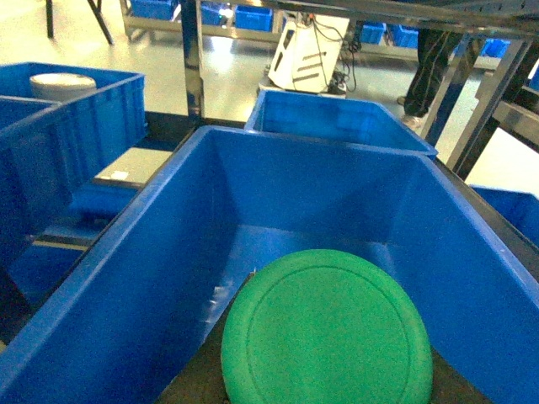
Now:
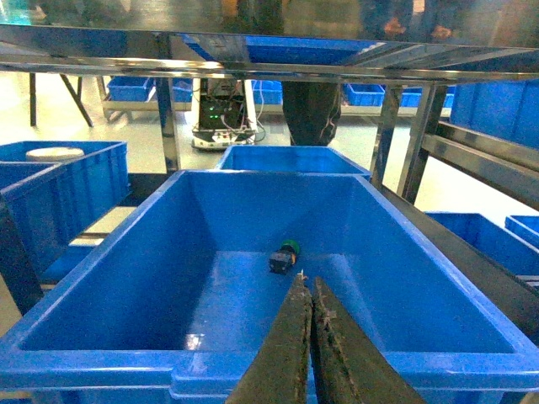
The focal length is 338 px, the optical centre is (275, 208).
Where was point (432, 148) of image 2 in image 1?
[503, 118]
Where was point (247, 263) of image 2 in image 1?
[273, 243]
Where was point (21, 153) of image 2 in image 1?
[25, 77]
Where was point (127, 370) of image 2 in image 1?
out of view
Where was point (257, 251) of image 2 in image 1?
[286, 229]
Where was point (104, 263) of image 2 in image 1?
[93, 288]
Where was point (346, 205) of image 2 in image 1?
[401, 189]
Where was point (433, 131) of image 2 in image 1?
[511, 98]
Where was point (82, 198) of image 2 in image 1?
[89, 142]
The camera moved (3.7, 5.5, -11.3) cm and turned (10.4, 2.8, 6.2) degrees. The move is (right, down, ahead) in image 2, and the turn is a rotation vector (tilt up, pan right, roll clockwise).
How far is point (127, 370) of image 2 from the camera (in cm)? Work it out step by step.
Match in image 1: out of view, so can't triangulate
Estimated depth ≈ 19.6 cm
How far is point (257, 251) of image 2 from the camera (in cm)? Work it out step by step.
Match in image 1: (286, 229)
Lens distortion: small
Without the rotation = (286, 229) rotated by (-10.4, -2.8, -6.2) degrees = (275, 291)
Parallax in y = 291 − 251 = 40 px
Pixels from centre = 291 − 208 = 83 px
Depth = (focal length × move down − pixels from centre × move ahead) / parallax = (338 × 5.5 − 83 × (-11.3)) / 40 = (1859 − (-937.9)) / 40 = 2796.9 / 40 = 69.9 cm
